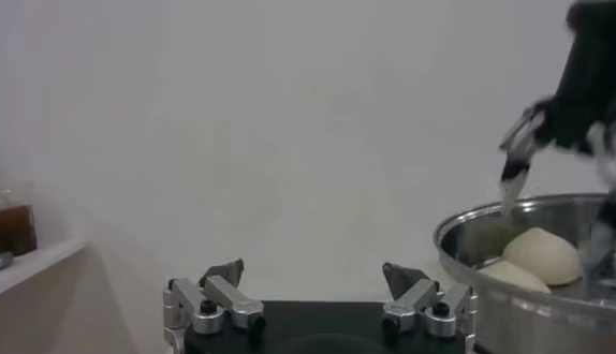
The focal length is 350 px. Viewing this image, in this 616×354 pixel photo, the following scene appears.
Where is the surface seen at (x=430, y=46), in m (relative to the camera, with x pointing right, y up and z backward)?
(0.213, 0.226, -0.617)

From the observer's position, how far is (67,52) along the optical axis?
0.620 meters

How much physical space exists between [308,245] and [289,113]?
0.251 metres

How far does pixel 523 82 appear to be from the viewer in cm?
62.5

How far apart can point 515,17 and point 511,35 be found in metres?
0.030

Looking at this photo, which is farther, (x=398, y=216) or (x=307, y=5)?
(x=398, y=216)

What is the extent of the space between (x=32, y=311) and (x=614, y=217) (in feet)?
3.118

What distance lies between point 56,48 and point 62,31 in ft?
0.107

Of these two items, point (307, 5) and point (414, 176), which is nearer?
point (307, 5)

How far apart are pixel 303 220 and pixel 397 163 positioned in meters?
0.205

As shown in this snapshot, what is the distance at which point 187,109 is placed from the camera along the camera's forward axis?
0.637 meters

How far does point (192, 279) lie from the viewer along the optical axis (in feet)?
2.272

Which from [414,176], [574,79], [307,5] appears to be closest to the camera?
[574,79]

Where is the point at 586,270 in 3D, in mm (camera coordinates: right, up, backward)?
(316, -107, -401)

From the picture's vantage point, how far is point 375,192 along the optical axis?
0.661 meters

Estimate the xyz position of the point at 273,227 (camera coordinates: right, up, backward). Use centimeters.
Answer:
(-6.7, -9.8, -67.4)

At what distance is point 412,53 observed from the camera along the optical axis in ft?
2.031

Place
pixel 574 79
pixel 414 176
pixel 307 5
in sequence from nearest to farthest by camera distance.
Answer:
pixel 574 79, pixel 307 5, pixel 414 176

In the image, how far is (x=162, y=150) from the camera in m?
0.650

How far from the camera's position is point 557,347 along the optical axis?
9.24 inches

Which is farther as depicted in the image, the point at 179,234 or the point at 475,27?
the point at 179,234

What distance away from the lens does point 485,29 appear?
0.612m

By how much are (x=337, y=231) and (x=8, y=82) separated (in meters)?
0.665
